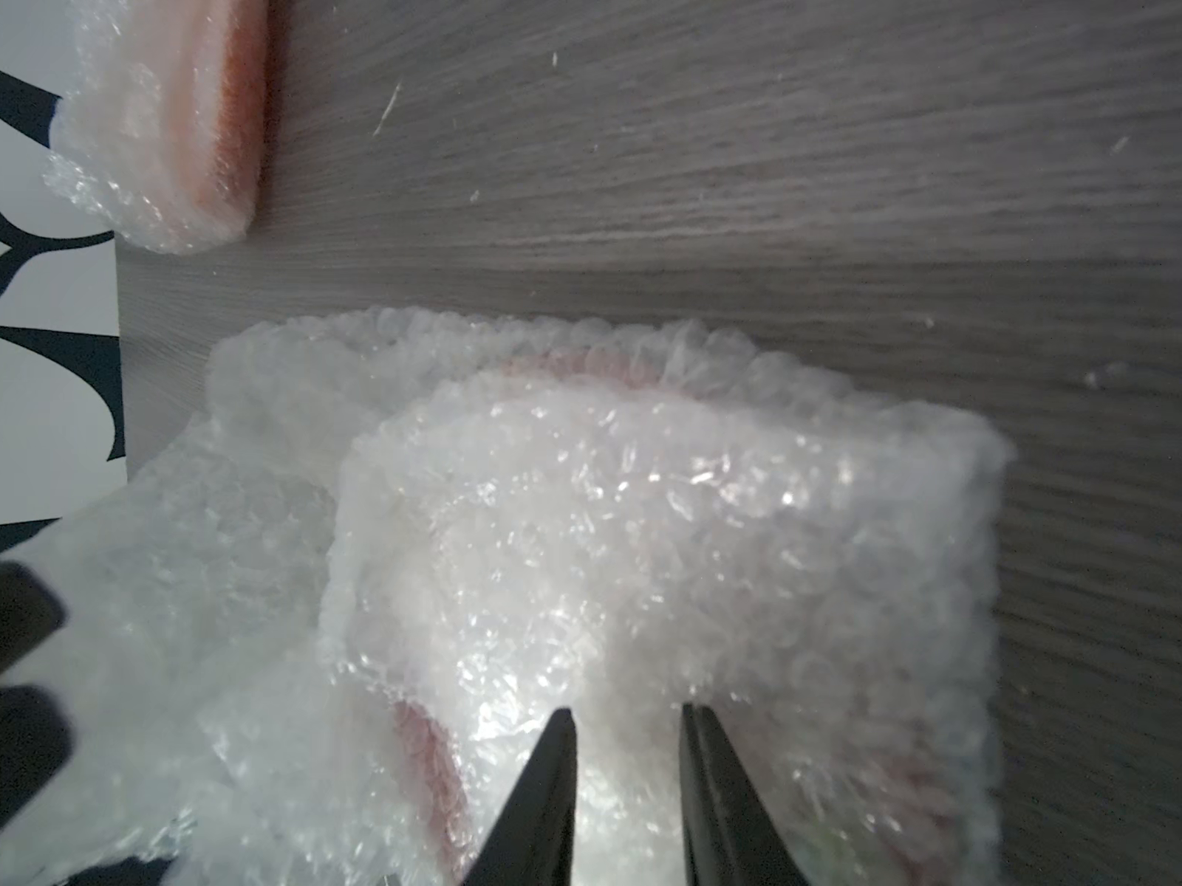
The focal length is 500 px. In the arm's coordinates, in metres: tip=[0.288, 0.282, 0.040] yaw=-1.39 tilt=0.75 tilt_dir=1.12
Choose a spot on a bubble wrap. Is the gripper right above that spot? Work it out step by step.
Bubble wrap: at (460, 527)
Where the gripper would land: (712, 677)
Offset right in the image ~ -0.045 m
Offset up in the image ~ 0.032 m
Image right, in the arm's axes = (cos(yaw), sin(yaw)) = (cos(-1.39), sin(-1.39)) = (0.180, -0.984)
Image up, in the arm's axes = (-sin(yaw), cos(yaw)) = (0.984, 0.180)
Move = offset right * image right + offset up * image up = -0.045 * (0.180, -0.984) + 0.032 * (0.984, 0.180) = (0.023, 0.050) m
Target = tip + move = (0.288, 0.282) + (0.023, 0.050) = (0.311, 0.332) m
Distance to move = sqrt(0.023**2 + 0.050**2) = 0.055 m
Lined up (within 0.02 m)? 0.055 >= 0.02, so no
